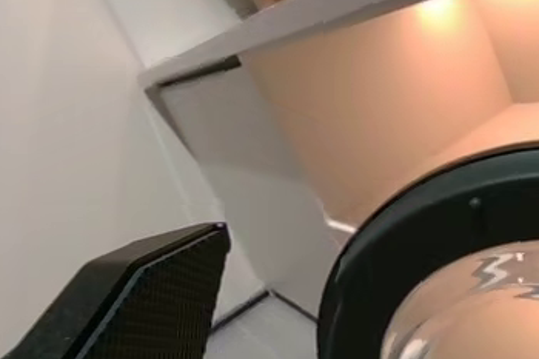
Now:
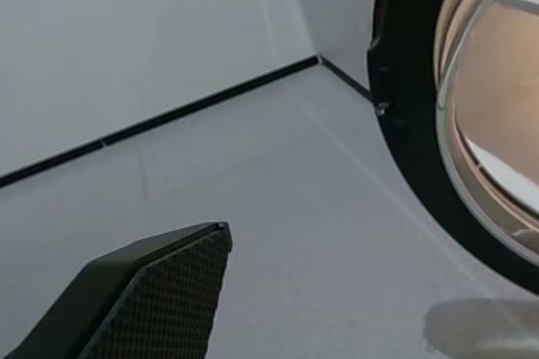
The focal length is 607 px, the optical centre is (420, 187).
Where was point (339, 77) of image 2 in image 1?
[292, 308]
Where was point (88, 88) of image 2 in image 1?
out of view
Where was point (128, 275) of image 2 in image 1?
on the gripper
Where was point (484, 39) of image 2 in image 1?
out of view
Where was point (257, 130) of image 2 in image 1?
out of view
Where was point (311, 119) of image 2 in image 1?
out of view
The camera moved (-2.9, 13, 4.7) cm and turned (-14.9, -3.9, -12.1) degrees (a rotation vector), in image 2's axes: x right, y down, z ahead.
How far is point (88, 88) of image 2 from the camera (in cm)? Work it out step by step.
Same point in image 1: out of view, so can't triangulate
Depth ≈ 157.4 cm
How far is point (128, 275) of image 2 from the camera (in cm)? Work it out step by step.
Same point in image 1: it moves with the camera, so can't triangulate
Depth ≈ 7.8 cm
